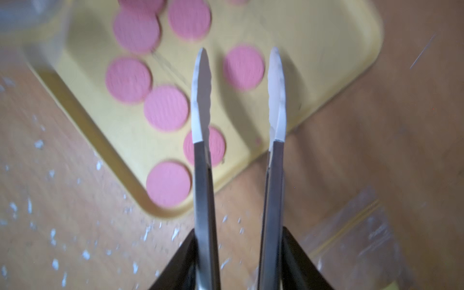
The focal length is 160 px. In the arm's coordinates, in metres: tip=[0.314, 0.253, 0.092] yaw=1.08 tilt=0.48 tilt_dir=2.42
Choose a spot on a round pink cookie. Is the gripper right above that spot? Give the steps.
Round pink cookie: pixel (168, 179)
Going straight down, the gripper lands at: (226, 194)
Offset right in the picture ≈ -0.059 m
Offset up in the picture ≈ 0.016 m
Picture right, in the arm's axes = (cos(yaw), sin(yaw)) = (cos(1.08), sin(1.08)) = (0.471, 0.882)
Picture up, in the arm's axes = (-sin(yaw), cos(yaw)) = (-0.882, 0.471)
Move = offset right × picture right + offset up × picture up = -0.059 × (0.471, 0.882) + 0.016 × (-0.882, 0.471) = (-0.042, -0.045) m
New position = tip + move = (0.314, 0.253) + (-0.042, -0.045) = (0.272, 0.208) m
Length of the move = √((-0.042)² + (-0.045)²) = 0.062 m
Lined up (within 0.02 m)? 0.062 ≥ 0.02, so no
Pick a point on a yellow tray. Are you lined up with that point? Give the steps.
Yellow tray: pixel (326, 35)
Going straight down, the gripper lands at: (226, 194)
Offset right in the picture ≈ 0.108 m
Offset up in the picture ≈ 0.162 m
Picture right, in the arm's axes = (cos(yaw), sin(yaw)) = (cos(1.08), sin(1.08)) = (0.471, 0.882)
Picture up, in the arm's axes = (-sin(yaw), cos(yaw)) = (-0.882, 0.471)
Move = offset right × picture right + offset up × picture up = 0.108 × (0.471, 0.882) + 0.162 × (-0.882, 0.471) = (-0.092, 0.172) m
New position = tip + move = (0.314, 0.253) + (-0.092, 0.172) = (0.222, 0.425) m
Length of the move = √((-0.092)² + 0.172²) = 0.195 m
Lined up (within 0.02 m)? 0.195 ≥ 0.02, so no
